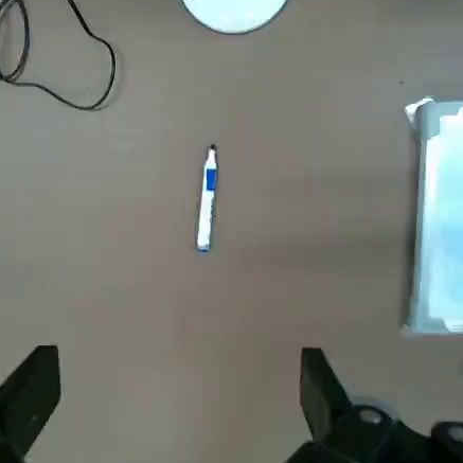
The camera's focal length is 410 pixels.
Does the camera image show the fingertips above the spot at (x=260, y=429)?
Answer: Yes
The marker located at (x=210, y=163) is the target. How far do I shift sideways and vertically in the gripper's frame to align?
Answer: Right: 10 millimetres / up: 75 millimetres
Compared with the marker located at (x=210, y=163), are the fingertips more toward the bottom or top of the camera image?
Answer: Bottom
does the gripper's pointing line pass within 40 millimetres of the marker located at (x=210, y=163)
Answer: No
